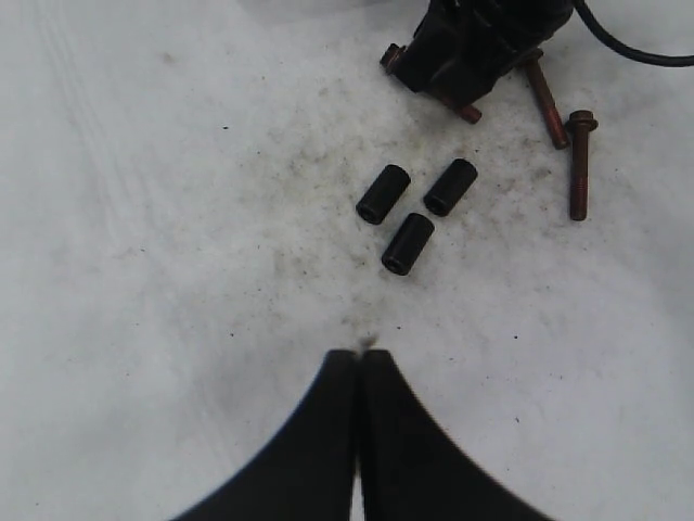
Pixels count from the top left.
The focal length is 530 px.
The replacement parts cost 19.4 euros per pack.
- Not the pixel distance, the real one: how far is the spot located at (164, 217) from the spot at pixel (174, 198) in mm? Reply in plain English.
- Just about 12 mm.
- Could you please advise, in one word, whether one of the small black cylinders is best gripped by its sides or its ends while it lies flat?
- Sides
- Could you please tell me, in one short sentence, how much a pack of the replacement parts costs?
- A pack of the replacement parts costs 19.4 euros.
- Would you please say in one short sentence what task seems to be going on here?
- Small hardware parts seem to be being picked up or sorted on a pale surface.
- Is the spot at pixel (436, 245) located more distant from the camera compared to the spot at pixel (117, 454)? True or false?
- true
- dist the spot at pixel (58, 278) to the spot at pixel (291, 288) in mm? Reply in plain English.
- I'd say 115 mm.
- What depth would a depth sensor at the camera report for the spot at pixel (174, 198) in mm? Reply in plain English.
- Maybe 292 mm.
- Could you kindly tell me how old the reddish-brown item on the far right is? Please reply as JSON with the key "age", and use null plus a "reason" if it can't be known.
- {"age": null, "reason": "I can't tell the age from the photo."}
